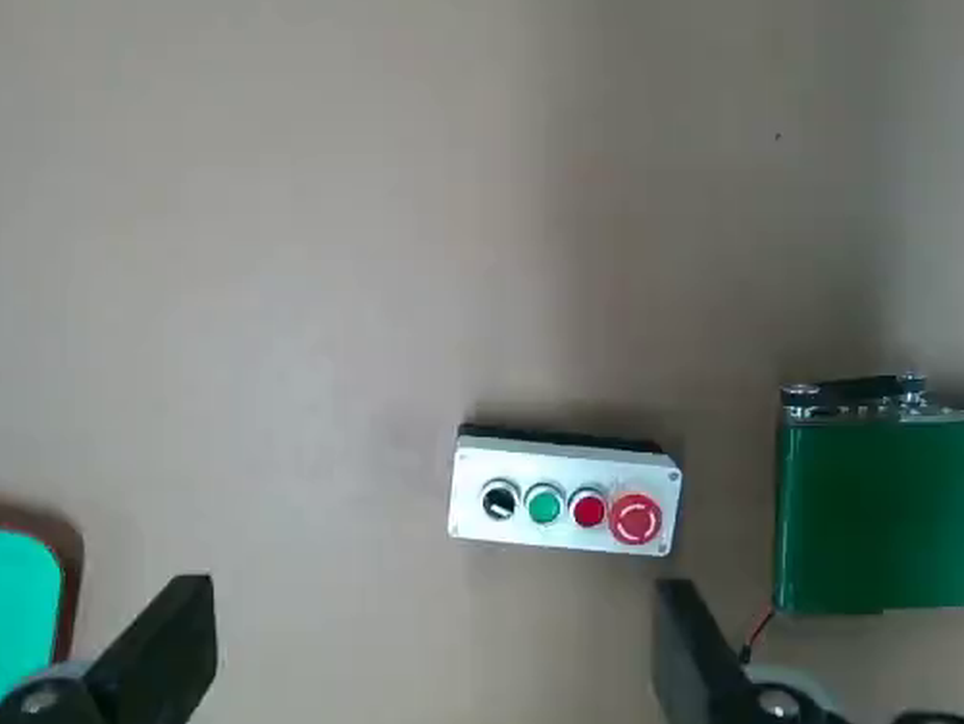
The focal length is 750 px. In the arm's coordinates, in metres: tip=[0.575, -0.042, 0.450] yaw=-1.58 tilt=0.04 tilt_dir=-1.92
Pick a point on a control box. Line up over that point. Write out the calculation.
Control box: pixel (566, 493)
Spot straight below the gripper: (458, 332)
Error right in the image ≈ 0.080 m
Error up in the image ≈ -0.112 m
Image right, in the arm's axes = (cos(yaw), sin(yaw)) = (cos(-1.58), sin(-1.58)) = (-0.009, -1.000)
Image up, in the arm's axes = (-sin(yaw), cos(yaw)) = (1.000, -0.009)
Move = error right × image right + error up × image up = 0.080 × (-0.009, -1.000) + (-0.112) × (1.000, -0.009) = (-0.113, -0.079) m
Goal = tip + move = (0.575, -0.042) + (-0.113, -0.079) = (0.462, -0.121) m
Distance to move = √((-0.113)² + (-0.079)²) = 0.138 m
Lined up already (within 0.02 m)? 0.138 ≥ 0.02, so no
